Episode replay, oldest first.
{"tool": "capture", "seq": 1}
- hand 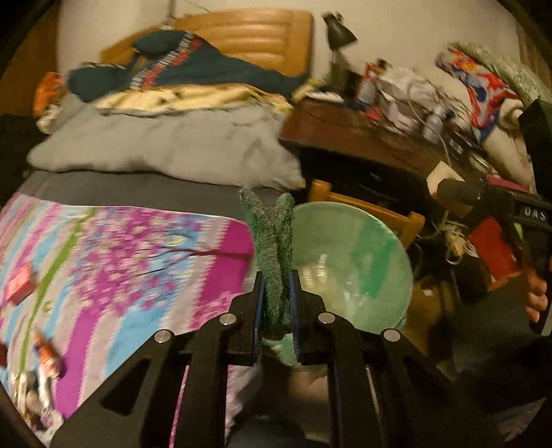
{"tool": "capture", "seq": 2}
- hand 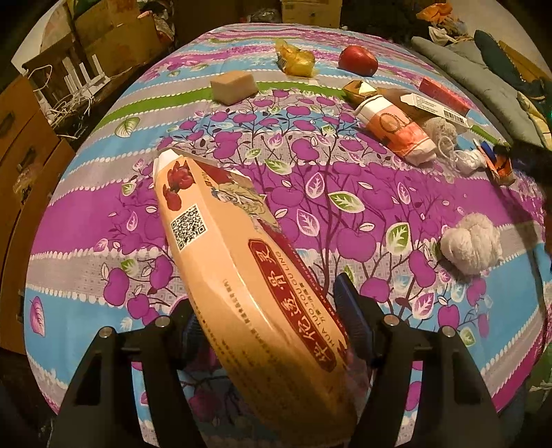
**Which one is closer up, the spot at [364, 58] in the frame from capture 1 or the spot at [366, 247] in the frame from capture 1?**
spot at [366, 247] in the frame from capture 1

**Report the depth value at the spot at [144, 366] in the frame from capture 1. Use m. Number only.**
0.050

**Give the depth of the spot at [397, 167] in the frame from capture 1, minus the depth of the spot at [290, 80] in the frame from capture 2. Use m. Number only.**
0.151

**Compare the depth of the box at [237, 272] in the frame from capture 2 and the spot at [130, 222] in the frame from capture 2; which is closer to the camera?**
box at [237, 272] in the frame from capture 2

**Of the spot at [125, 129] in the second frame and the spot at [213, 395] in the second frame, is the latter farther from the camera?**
no

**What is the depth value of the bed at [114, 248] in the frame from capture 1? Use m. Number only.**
0.323

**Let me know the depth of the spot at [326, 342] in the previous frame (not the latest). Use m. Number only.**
0.069

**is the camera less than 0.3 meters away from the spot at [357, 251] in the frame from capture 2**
yes

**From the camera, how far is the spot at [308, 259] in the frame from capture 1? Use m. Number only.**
0.411

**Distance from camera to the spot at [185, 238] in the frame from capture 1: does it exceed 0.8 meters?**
no

